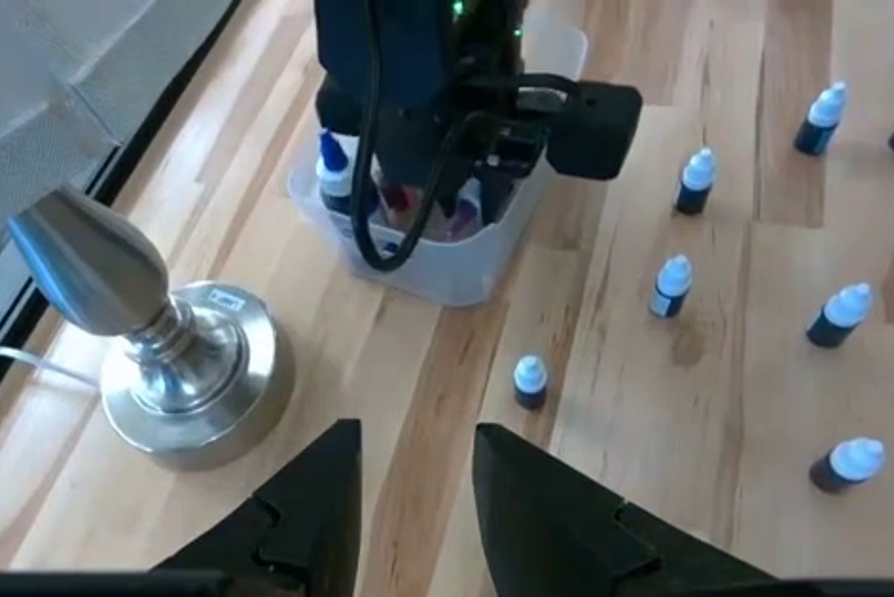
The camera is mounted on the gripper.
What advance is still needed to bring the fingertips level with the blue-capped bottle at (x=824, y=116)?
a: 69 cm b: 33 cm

b

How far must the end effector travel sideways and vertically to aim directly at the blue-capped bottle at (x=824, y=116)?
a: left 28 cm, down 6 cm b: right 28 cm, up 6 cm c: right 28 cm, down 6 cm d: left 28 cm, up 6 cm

b

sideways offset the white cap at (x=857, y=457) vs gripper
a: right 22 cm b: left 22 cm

a

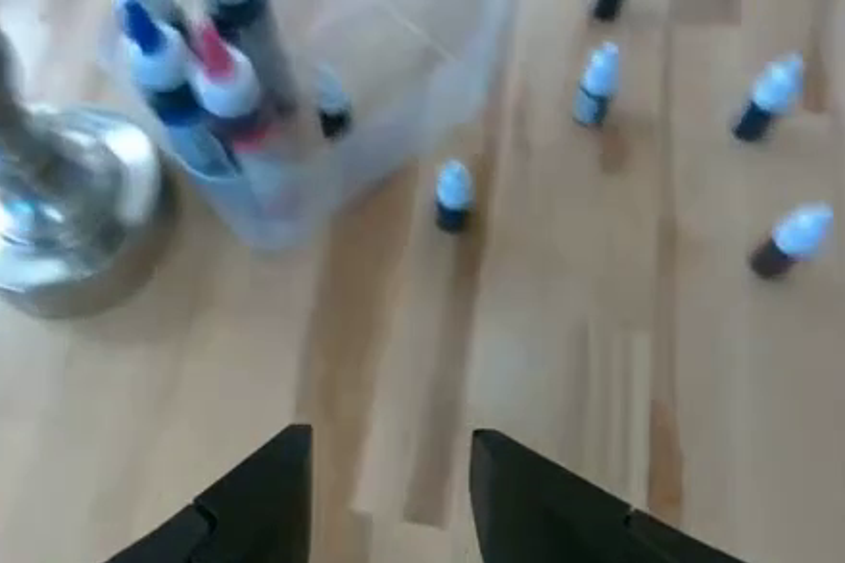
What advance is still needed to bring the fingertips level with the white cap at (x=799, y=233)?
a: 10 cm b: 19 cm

b

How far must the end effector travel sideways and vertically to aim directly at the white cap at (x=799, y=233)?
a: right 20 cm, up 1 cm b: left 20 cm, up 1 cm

a

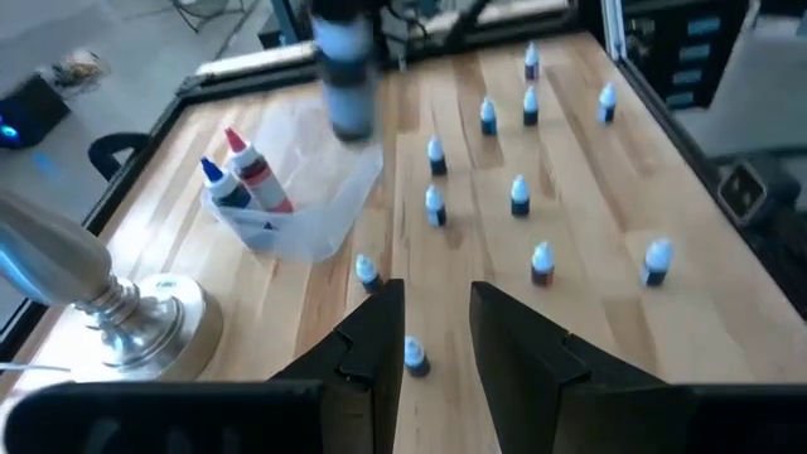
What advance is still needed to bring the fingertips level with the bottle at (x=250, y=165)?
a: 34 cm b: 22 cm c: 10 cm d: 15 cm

a

